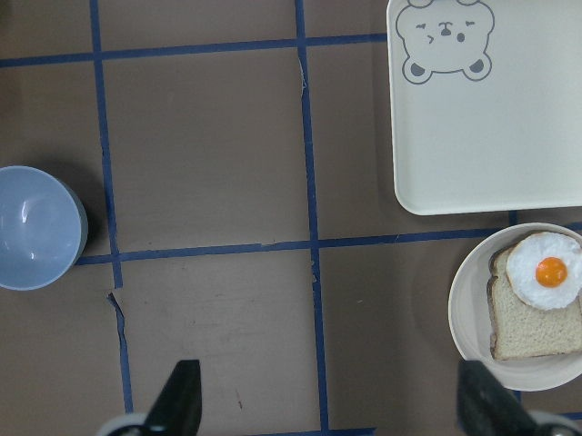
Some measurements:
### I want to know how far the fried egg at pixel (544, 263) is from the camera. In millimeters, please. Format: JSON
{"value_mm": 479}

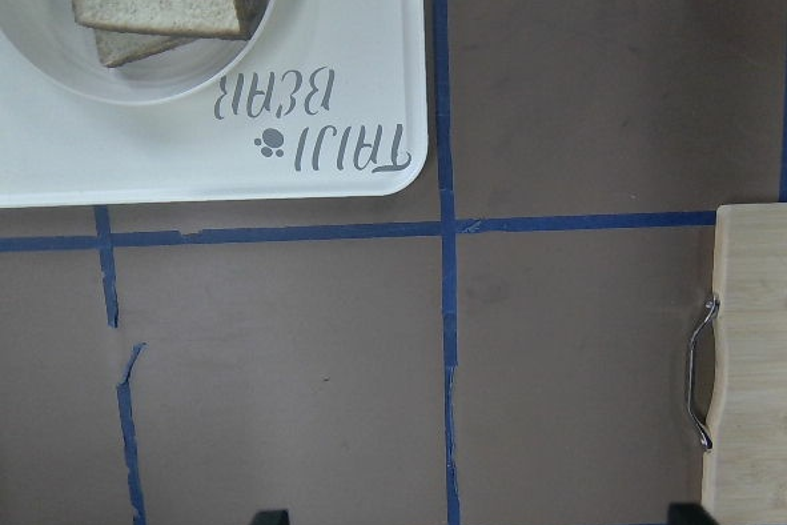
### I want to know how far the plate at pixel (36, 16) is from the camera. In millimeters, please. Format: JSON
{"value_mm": 413}

